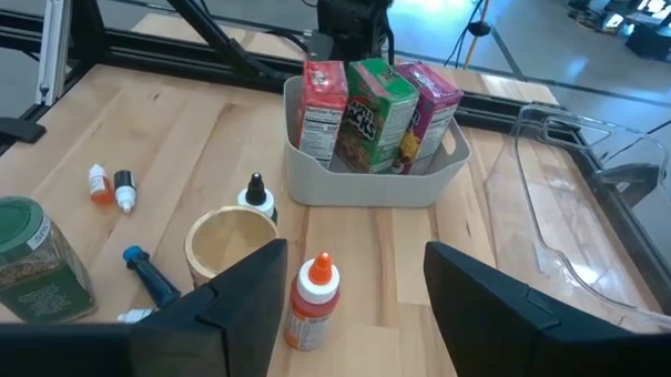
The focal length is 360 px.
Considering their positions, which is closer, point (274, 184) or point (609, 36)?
point (274, 184)

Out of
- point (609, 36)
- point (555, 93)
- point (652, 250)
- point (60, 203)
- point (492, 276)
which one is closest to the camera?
point (492, 276)

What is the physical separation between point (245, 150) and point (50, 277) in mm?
248

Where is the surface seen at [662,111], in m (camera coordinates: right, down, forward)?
(2.377, -0.560, 2.634)

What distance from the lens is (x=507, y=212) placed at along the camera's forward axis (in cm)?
44.5

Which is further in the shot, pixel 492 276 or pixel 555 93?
pixel 555 93

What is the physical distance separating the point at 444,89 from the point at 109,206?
36.1cm

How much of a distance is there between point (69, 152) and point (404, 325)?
0.399 m

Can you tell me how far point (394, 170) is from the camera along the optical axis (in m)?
0.429

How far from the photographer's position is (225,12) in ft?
8.033

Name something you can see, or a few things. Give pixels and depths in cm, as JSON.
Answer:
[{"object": "grey bin", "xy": [368, 181], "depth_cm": 37.9}]

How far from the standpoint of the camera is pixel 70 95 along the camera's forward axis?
0.455m

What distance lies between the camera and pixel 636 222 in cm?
45.0

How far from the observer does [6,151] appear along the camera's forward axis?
0.378 meters

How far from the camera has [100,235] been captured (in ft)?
1.088

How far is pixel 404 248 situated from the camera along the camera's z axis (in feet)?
1.256

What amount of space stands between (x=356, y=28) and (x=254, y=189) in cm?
29.0

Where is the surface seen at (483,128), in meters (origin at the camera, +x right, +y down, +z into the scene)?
(0.230, -0.094, 0.564)
